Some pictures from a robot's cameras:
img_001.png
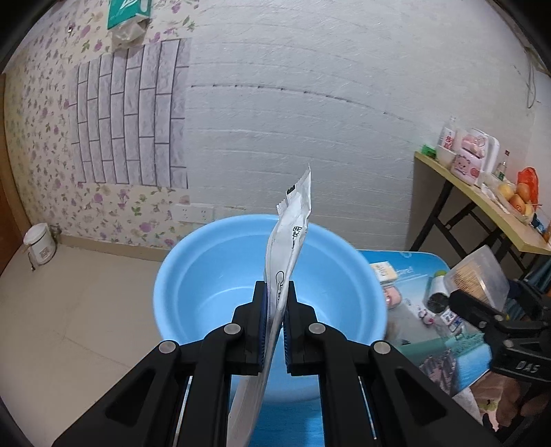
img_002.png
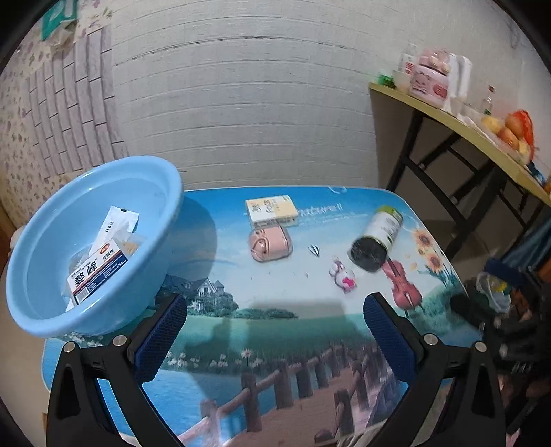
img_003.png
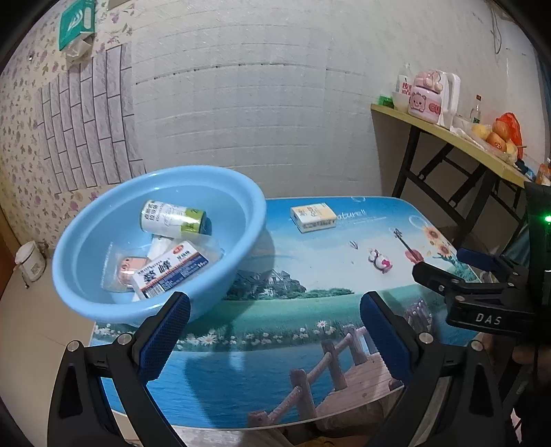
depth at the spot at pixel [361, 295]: 23.5 cm
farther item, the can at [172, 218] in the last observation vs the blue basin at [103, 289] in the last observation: the can
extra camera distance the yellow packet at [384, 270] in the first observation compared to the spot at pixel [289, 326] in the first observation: 28.1 cm
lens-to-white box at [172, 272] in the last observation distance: 17.8 cm
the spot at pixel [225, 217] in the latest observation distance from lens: 28.2 cm
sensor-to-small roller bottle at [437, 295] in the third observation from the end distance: 29.4 cm
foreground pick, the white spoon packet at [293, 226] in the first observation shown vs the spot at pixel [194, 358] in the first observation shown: the spot at pixel [194, 358] in the first observation shown
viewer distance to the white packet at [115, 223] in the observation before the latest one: 24.0 cm
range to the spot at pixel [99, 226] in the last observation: 21.8 cm
